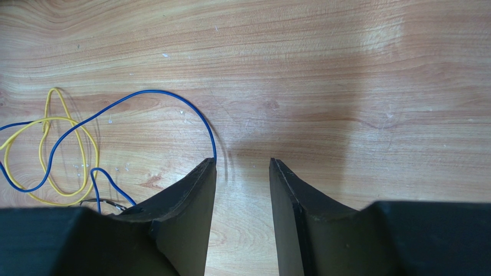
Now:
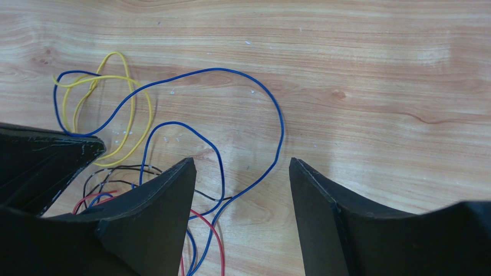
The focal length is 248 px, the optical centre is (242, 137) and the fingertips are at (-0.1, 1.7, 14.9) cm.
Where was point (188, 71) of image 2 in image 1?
[117, 97]
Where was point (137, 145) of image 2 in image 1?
[95, 177]
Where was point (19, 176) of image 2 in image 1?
out of view
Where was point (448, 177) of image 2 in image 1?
[407, 191]
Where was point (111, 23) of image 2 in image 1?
[38, 53]
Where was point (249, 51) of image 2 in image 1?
[169, 65]
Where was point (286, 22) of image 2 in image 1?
[199, 22]
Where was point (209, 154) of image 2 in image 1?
[157, 181]
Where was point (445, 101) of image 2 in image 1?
[399, 98]
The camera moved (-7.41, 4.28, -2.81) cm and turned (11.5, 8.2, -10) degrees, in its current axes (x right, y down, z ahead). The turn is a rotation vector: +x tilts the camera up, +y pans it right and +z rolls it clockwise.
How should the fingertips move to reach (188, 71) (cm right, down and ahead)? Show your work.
Same point in image 1: (117, 97)
Lens distortion: small
With the camera's turn undone = (117, 97) rotated by (-11.5, -8.2, 10) degrees = (78, 120)
Parallax in x = 78 - 188 = -110 px
Pixels from centre = 78 - 242 = -164 px
Depth = (focal length * move right - pixels from centre * move ahead) / parallax = (248 * (-7.41) - (-164) * (-2.81)) / (-110) = (-1837.68 - 460.84) / (-110) = -2298.52 / (-110) = 20.9 cm
Right of the camera = (x - centre x) * depth / focal length = (188 - 242) * 20.9 / 248 = -4.6 cm
Down from the camera = (y - centre y) * depth / focal length = (71 - 137) * 20.9 / 248 = -5.6 cm
Offset = (right, down, depth) - fingertips = (-4.6, -5.6, 20.9) - (-0.1, 1.7, 14.9) = (-4.5, -7.3, 6.0) cm
Is that point where the fingertips would close? no
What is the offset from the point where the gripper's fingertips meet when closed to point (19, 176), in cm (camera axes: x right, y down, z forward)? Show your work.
Same point in image 1: out of view, so can't triangulate
Depth ≈ 15.4 cm
Right of the camera ≈ -14.0 cm
Down from the camera ≈ 2.5 cm
Offset = (right, down, depth) - fingertips = (-14.0, 2.5, 15.4) - (-0.1, 1.7, 14.9) = (-13.9, 0.8, 0.5) cm
Is that point where the fingertips would close? no
